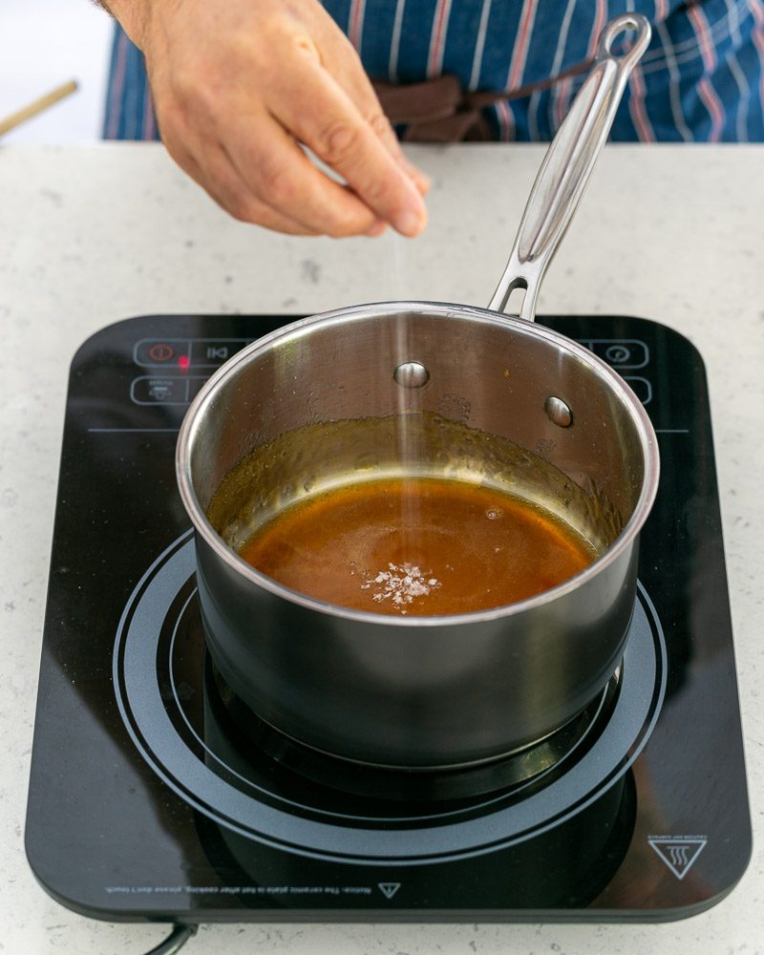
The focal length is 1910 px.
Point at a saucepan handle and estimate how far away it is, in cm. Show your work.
Pixel: (571, 165)
Edges: (502, 308), (634, 13)
Apparent size = √((634 − 502)² + (308 − 13)²) = 323 px
True size ≈ 13.2 cm
Depth = focal length × true size / apparent size = 1910 × 13.2 / 323 = 78.1 cm
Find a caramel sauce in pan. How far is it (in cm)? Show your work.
Pixel: (416, 546)
Edges: (244, 546), (594, 552)
Apparent size = √((594 − 244)² + (552 − 546)²) = 350 px
True size ≈ 14.5 cm
Depth = focal length × true size / apparent size = 1910 × 14.5 / 350 = 79.1 cm
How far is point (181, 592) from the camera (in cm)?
76.7
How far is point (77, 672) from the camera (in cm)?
73.2
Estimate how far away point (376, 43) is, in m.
1.021
